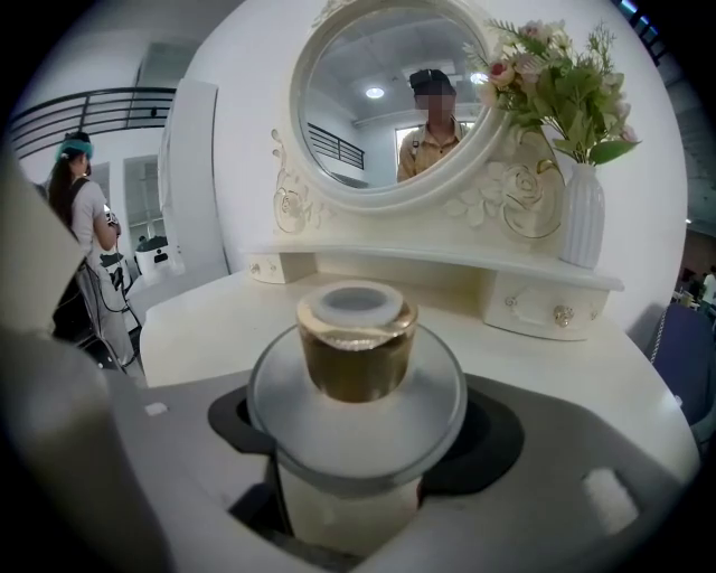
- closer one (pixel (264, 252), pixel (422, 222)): pixel (422, 222)
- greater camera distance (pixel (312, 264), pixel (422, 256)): pixel (312, 264)
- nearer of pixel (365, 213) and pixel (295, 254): pixel (365, 213)
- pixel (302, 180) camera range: 14 inches
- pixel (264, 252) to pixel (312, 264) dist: 5 inches
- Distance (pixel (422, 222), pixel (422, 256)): 5 inches
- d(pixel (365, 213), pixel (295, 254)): 7 inches
